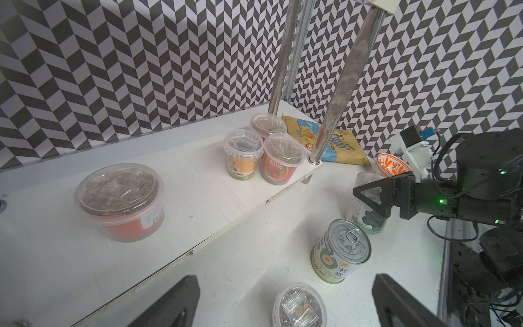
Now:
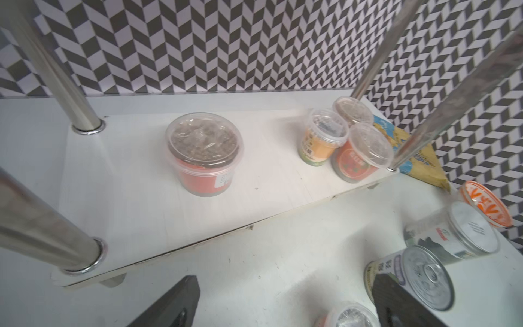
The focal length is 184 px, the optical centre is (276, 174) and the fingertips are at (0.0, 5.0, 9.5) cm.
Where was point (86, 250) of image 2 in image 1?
out of view
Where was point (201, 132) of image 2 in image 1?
[114, 184]
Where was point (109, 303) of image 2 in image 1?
out of view
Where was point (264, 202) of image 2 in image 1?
[201, 226]
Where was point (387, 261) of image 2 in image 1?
[321, 240]
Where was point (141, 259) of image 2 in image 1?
[76, 322]
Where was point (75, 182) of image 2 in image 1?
out of view
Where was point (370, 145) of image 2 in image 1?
[283, 150]
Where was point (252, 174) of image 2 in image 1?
[185, 204]
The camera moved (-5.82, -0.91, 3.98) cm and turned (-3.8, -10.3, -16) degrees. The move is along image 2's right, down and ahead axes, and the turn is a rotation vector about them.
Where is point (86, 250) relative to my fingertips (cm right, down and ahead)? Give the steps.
In image 1: out of view, so can't triangulate
Depth ≈ 15.0 cm
Right of the camera ≈ -15.7 cm
Down from the camera ≈ 5.8 cm
From the fingertips = (right, down, depth) − fingertips = (-15.7, 5.8, 15.0) − (0.0, 5.0, 9.5) = (-15.7, 0.8, 5.5) cm
If I closed now, would that point be between the fingertips? no
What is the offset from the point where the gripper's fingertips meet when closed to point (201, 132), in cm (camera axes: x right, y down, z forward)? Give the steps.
In image 1: (114, 184)
Lens distortion: small
With the camera's turn undone = (114, 184) rotated by (3.8, 10.3, 16) degrees = (169, 136)
Disparity in x = 169 − 201 = -32 px
Pixels from centre = 169 − 276 = -107 px
Depth = (focal length × move right − pixels from centre × move ahead) / disparity = (184 × (-5.82) − (-107) × 3.98) / (-32) = (-1070.88 − (-425.86)) / (-32) = -645.02 / (-32) = 20.2 cm
Right of the camera ≈ -8.3 cm
Down from the camera ≈ -4.3 cm
From the fingertips = (right, down, depth) − fingertips = (-8.3, -4.3, 20.2) − (0.0, 5.0, 9.5) = (-8.3, -9.3, 10.7) cm
If I closed now, would that point be between the fingertips? no
